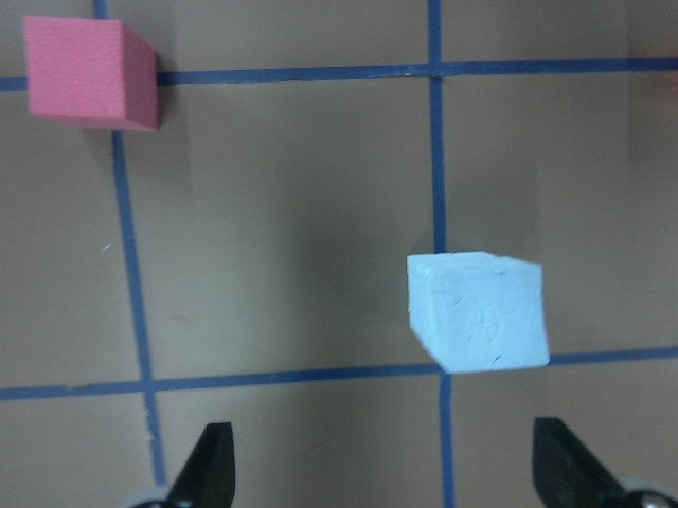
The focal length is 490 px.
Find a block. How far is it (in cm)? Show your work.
Location: (90, 66)
Edge pixels: (27, 70), (155, 76)
Apparent size = √((155 − 27)² + (76 − 70)²) = 128 px
Real size ≈ 8.6 cm
Depth = focal length × real size / apparent size = 490 × 8.6 / 128 = 32.9 cm
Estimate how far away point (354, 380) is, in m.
0.43
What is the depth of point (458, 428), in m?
0.44
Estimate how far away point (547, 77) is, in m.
0.40
